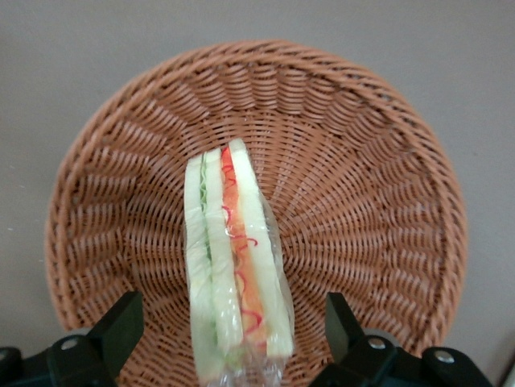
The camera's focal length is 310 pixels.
Image vertical correction to aim the fingers at the sandwich @ (236, 266)	up
